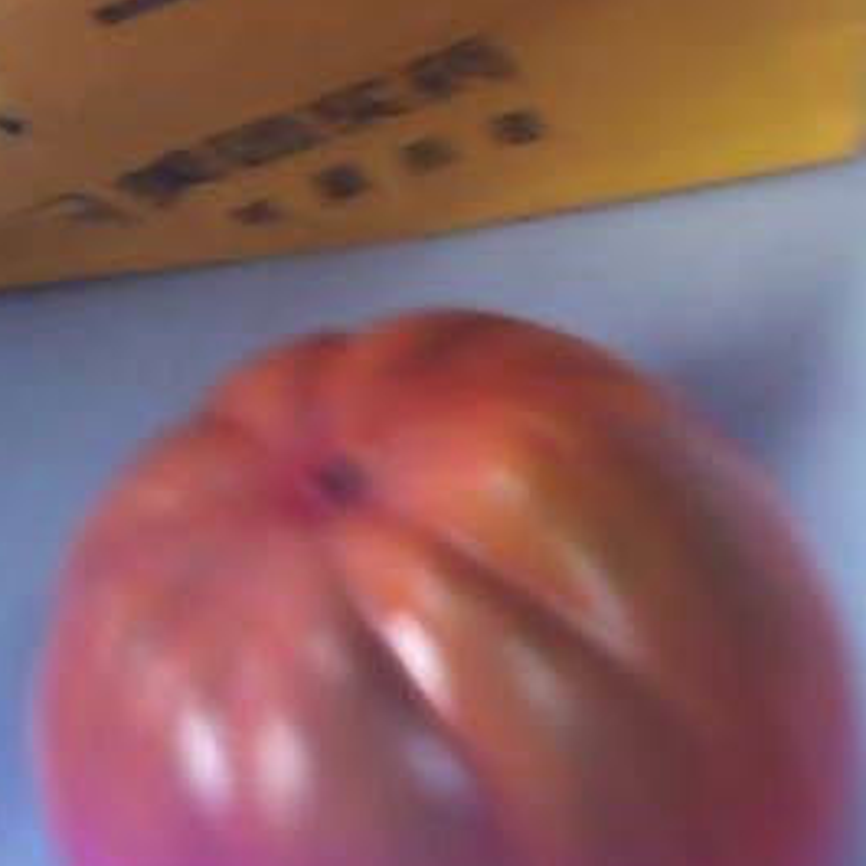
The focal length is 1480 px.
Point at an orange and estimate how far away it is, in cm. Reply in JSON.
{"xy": [442, 714], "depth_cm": 11.1}
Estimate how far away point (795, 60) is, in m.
0.19
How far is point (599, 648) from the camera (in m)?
0.11
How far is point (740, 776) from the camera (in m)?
0.12
